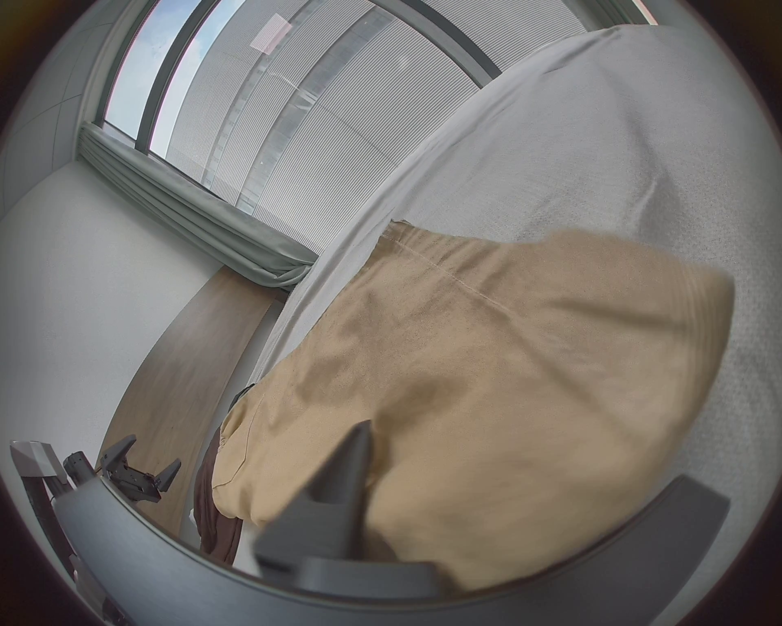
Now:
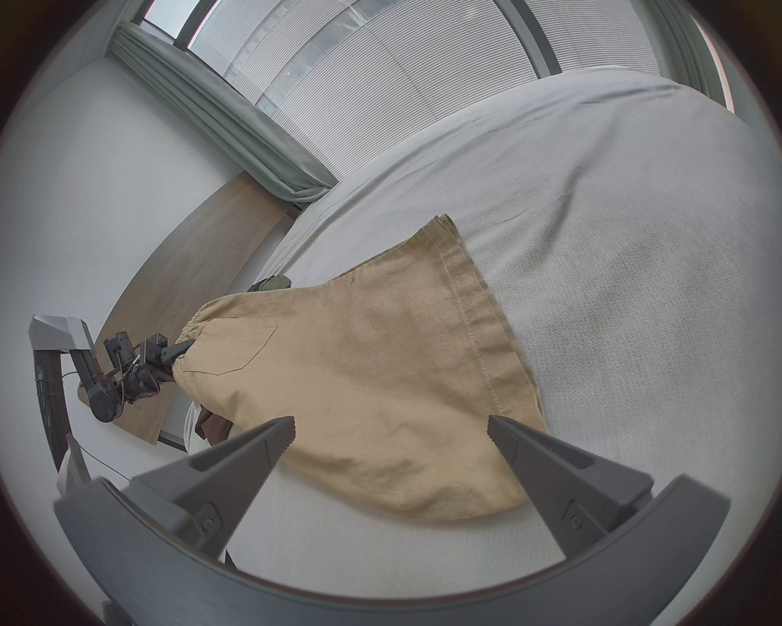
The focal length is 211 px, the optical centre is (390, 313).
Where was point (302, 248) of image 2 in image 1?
[280, 345]
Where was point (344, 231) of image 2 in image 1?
[310, 323]
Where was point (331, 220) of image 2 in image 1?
[303, 306]
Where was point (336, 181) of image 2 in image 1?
[317, 256]
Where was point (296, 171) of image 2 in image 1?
[274, 256]
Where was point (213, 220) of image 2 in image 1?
[199, 321]
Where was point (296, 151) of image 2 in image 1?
[269, 236]
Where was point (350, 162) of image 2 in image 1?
[326, 234]
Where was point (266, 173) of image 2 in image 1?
[246, 264]
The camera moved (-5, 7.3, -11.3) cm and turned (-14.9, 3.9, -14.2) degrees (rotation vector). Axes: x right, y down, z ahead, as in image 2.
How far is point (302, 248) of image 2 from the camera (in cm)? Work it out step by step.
In image 1: (280, 345)
Lens distortion: too large to triangulate
Depth by eye ≈ 59.2 cm
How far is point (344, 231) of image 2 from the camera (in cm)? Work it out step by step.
In image 1: (310, 323)
Lens distortion: small
Without the rotation = (310, 323) rotated by (14.9, -3.9, 14.2) degrees = (297, 244)
Shift in x = 297 − 344 = -47 px
Pixels from centre = 297 − 390 = -93 px
Depth = (focal length × move right − pixels from centre × move ahead) / shift = (211 × (-5) − (-93) × (-11.3)) / (-47) = (-1055 − 1050.9) / (-47) = -2105.9 / (-47) = 44.8 cm
